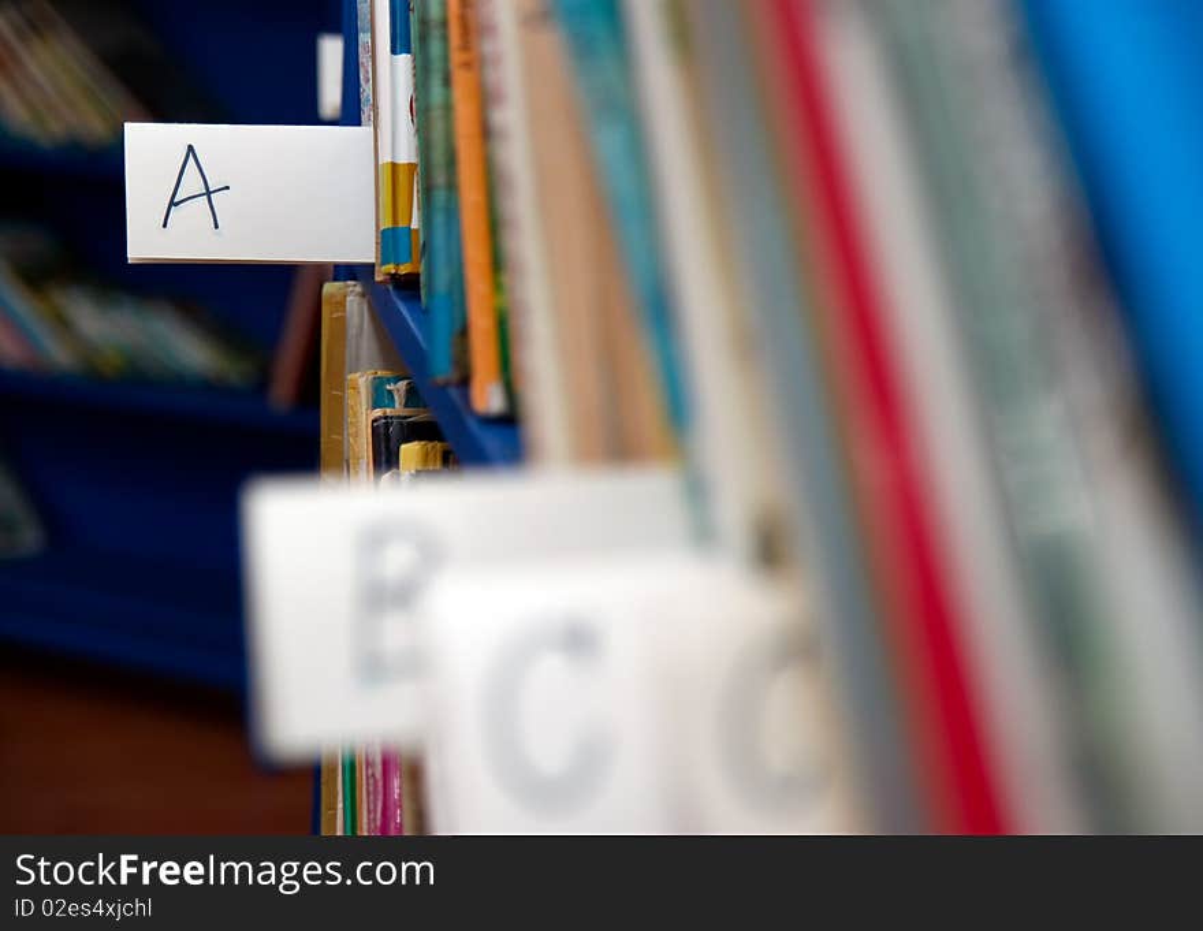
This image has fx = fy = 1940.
From the look of it, the spot at (256, 171) is 72.5 cm from the camera.
Straight-line distance, the spot at (1060, 22) to the white divider card at (390, 572): 17.1 cm.
The distance between the lens and the book at (334, 380) is 85.0 cm.
The white divider card at (390, 572) is at a depth of 39.6 cm.
In the real scene, the book at (334, 380) and the spot at (565, 781) are separated by 48.6 cm, point to point.
The estimated distance from the spot at (256, 171) to the spot at (729, 502) is 39.2 cm.
Relative to the camera, the spot at (565, 781) sits at a depth of 38.7 cm.
